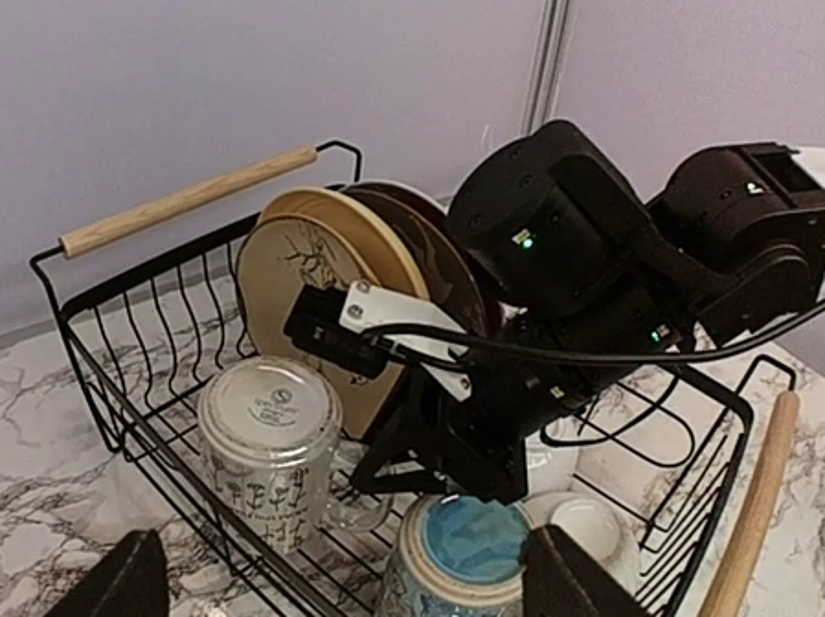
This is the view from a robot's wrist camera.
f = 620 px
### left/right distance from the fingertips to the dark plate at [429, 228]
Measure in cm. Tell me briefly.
Estimate: 6.4 cm right.

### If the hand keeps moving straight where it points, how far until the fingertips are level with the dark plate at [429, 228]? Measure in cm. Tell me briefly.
Approximately 35.3 cm.

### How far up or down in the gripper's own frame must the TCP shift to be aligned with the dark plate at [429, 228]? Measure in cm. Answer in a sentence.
Move 8.9 cm down.

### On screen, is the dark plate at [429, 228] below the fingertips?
No.

